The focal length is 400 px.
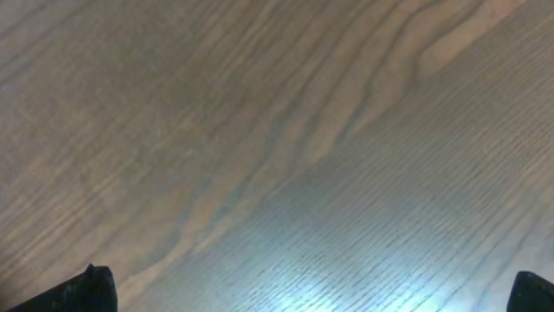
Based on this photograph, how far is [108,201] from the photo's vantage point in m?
0.32

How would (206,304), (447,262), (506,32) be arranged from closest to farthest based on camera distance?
(506,32) → (447,262) → (206,304)

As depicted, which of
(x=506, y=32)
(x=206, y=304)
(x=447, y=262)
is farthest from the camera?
(x=206, y=304)

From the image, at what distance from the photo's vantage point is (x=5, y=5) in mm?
309

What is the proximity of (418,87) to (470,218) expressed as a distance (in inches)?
4.37

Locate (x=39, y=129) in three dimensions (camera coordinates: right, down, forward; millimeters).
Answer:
(-181, -21, 319)

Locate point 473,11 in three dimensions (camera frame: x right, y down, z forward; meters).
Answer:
(0.145, -0.107, 0.280)

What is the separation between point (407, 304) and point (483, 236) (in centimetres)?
8.1

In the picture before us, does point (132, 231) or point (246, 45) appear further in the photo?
point (132, 231)

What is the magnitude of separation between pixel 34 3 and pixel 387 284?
344 millimetres

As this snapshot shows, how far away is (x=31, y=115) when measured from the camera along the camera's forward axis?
0.32 metres

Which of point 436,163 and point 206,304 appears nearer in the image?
point 436,163

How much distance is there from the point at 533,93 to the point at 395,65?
0.354ft

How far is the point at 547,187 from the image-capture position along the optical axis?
29.2cm

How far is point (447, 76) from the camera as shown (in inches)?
11.33

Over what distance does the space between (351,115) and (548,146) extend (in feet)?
0.51

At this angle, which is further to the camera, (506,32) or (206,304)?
(206,304)

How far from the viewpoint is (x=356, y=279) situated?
12.36 inches

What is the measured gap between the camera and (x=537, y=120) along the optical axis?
28.6 cm

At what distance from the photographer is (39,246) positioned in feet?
1.09

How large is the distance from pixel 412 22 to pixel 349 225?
0.528ft

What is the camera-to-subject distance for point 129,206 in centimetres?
32.2

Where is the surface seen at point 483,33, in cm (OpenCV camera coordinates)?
(15.3, -9.1, 28.2)
